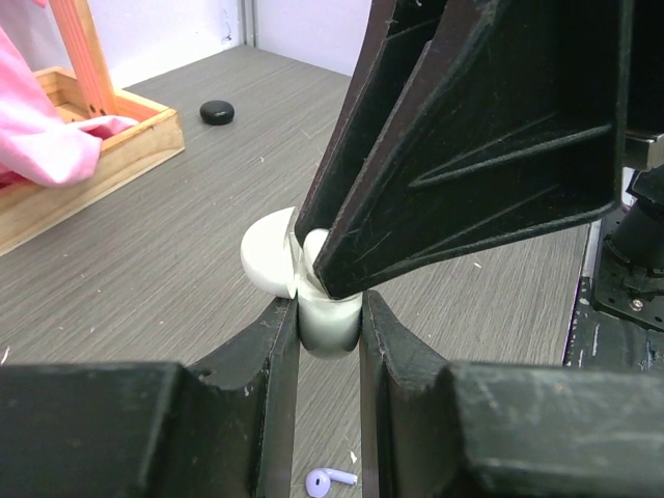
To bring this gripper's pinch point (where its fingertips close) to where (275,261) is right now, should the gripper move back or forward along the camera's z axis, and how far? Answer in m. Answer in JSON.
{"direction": "back", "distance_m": 0.027}

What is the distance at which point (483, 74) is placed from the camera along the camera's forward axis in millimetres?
86

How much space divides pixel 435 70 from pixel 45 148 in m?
0.392

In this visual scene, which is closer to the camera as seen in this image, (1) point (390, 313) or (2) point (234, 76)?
(1) point (390, 313)

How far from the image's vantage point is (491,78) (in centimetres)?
8.8

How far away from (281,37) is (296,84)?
205mm

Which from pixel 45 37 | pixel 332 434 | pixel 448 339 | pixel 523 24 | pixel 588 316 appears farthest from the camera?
pixel 45 37

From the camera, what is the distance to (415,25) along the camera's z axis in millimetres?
114

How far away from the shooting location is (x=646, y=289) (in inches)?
15.49

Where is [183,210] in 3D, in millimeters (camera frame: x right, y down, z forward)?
(-164, -45, 445)

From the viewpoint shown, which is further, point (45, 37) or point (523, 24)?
point (45, 37)

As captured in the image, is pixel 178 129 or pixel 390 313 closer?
pixel 390 313

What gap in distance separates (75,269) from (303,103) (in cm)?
43.1

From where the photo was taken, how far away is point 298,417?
29.1 cm

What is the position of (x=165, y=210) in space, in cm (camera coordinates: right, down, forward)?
(-18.2, -4.5, 44.2)

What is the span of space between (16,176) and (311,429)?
1.162 ft

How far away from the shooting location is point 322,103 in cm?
66.6

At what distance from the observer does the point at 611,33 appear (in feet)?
0.261

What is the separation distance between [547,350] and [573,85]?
1.035 feet

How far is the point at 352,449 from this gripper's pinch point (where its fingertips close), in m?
0.176

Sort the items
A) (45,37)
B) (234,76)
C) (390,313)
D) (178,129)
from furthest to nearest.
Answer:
(234,76), (45,37), (178,129), (390,313)

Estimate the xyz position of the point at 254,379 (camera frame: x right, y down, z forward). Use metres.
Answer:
(-0.013, 0.021, 0.068)

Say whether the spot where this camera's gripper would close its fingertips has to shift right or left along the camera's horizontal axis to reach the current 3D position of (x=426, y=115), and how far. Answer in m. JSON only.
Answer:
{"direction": "right", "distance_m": 0.023}

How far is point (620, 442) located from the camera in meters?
0.031

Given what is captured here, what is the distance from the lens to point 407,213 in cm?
10.2

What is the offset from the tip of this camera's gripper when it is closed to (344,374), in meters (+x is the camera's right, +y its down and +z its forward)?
(0.012, 0.079, 0.169)

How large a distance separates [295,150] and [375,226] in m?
0.472
